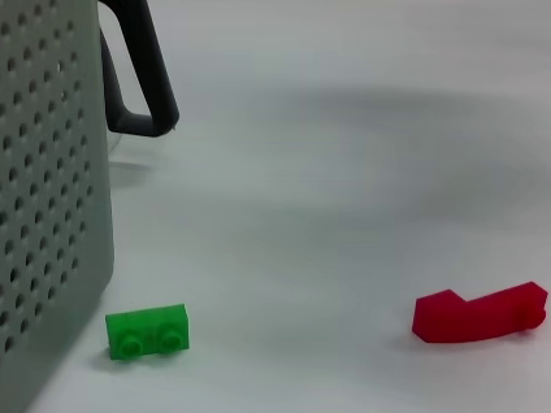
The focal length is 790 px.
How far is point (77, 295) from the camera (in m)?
0.303
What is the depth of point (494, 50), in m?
0.582
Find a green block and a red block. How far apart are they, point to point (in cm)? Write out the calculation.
Green block: pixel (150, 331), depth ≈ 30.4 cm
Red block: pixel (447, 318), depth ≈ 30.0 cm
Gap in the image plane ≈ 11.2 cm
Depth gap = 30.4 - 30.0 = 0.4 cm
Distance = √(gap in the image plane² + depth gap²) = √(11.2² + 0.4²) = 11.2 cm
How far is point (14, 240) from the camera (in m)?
0.249
